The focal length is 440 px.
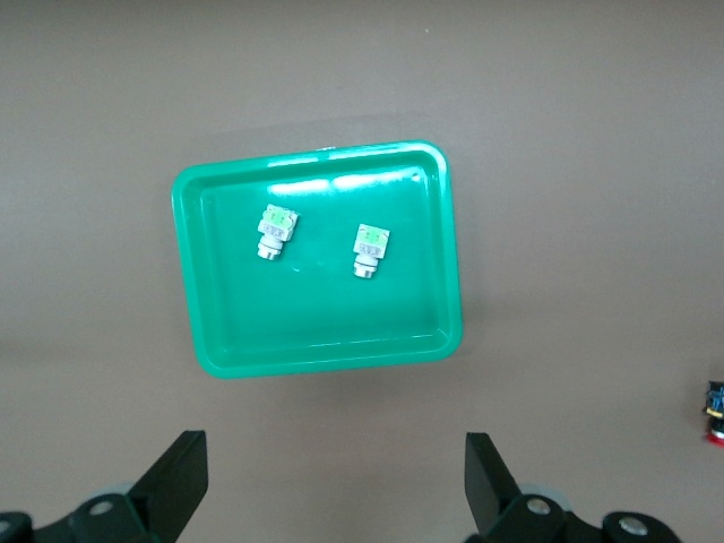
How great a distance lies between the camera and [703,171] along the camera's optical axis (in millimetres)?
523

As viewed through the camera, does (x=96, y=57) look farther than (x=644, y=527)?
Yes

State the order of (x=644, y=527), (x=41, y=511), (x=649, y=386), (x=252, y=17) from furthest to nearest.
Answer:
(x=41, y=511) > (x=649, y=386) > (x=252, y=17) > (x=644, y=527)

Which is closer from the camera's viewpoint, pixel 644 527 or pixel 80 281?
pixel 644 527

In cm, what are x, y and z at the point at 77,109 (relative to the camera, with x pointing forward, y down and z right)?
(54.4, -21.0, -36.1)

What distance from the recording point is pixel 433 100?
52.6 centimetres

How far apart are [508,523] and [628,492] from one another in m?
0.620

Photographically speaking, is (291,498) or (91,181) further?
(291,498)

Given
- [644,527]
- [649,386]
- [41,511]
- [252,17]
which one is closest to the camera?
[644,527]

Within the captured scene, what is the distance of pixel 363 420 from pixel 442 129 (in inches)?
15.13

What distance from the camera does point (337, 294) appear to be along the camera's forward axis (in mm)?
559

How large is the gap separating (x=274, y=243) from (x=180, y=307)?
0.513ft

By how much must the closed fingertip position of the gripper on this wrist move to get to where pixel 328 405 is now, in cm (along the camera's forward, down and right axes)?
(41.5, 10.9, -3.8)

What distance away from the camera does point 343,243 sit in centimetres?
55.1

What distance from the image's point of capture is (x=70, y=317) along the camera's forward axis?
22.77 inches

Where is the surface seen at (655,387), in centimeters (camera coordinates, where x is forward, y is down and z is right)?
(55.9, 14.3, 37.3)

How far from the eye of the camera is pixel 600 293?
1.793 ft

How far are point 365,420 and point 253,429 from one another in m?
0.152

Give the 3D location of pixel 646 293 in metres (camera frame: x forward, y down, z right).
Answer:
(0.544, 0.021, 0.351)

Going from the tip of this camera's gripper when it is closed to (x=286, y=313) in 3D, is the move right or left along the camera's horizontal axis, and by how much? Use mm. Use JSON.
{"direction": "left", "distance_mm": 91}

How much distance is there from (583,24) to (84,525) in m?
0.627

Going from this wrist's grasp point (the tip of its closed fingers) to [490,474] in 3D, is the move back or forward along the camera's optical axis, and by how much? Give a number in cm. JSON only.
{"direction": "back", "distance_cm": 4.4}

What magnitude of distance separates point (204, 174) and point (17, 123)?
0.258m

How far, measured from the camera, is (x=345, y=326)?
564mm

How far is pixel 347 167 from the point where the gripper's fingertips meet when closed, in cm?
41.7

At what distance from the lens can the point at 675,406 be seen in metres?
0.561

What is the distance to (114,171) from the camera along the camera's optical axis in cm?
55.2
